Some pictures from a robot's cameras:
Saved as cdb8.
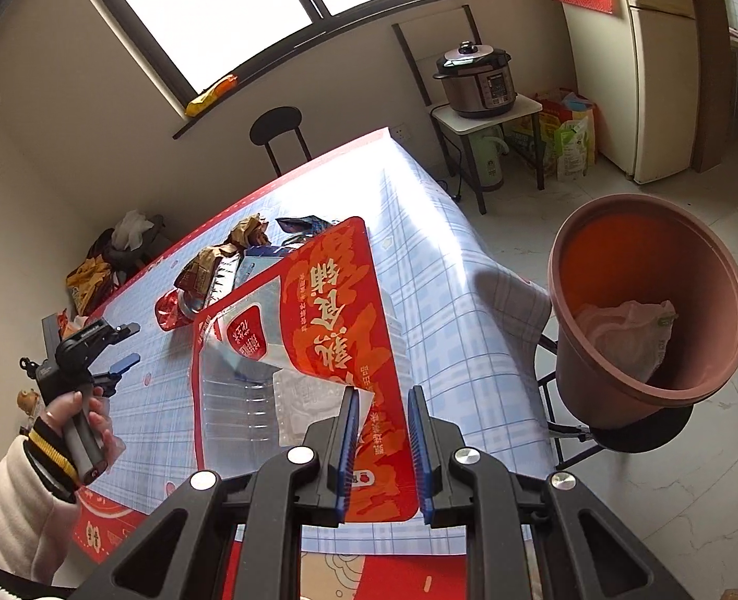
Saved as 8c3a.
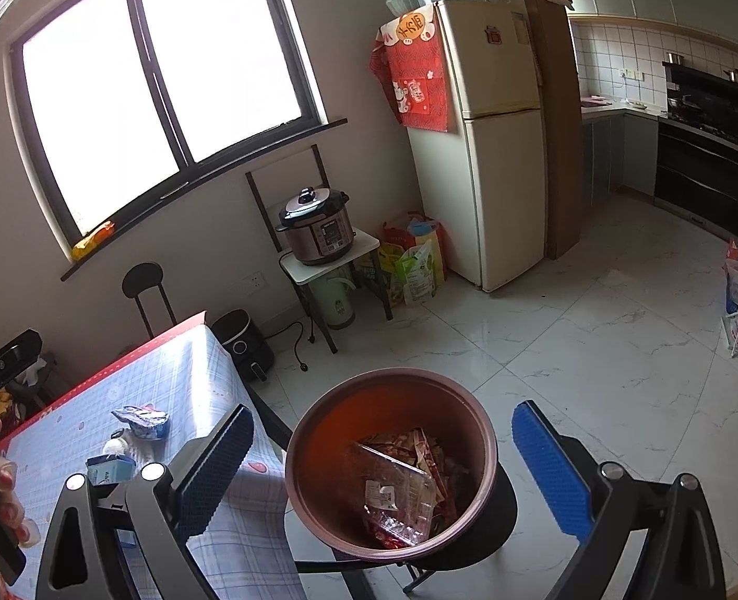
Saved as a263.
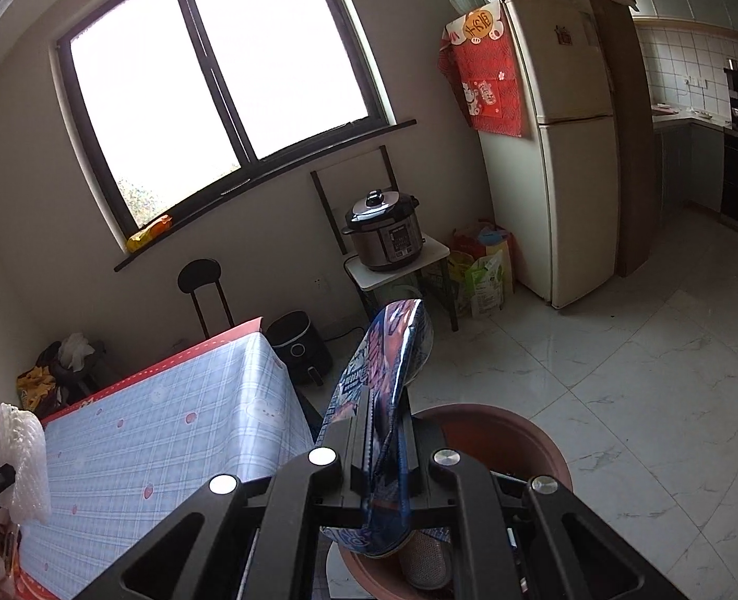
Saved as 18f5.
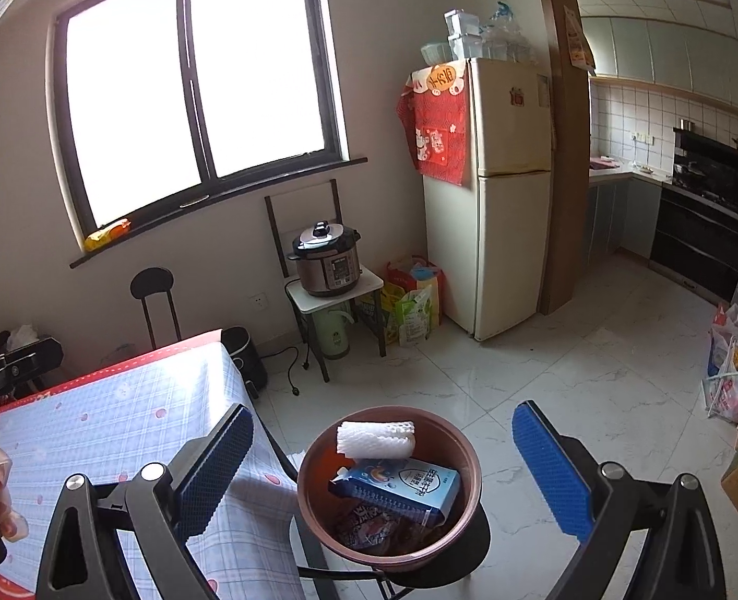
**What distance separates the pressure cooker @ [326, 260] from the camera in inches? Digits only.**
50.4

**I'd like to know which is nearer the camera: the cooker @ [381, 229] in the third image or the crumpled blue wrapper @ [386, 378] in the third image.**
crumpled blue wrapper

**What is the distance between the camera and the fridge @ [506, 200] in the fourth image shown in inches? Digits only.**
49.9

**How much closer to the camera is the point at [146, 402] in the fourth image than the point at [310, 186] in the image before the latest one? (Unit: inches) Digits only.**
33.4

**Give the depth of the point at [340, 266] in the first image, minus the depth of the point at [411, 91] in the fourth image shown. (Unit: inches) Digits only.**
-48.2

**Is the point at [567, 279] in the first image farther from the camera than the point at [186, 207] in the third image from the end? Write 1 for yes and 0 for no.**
0

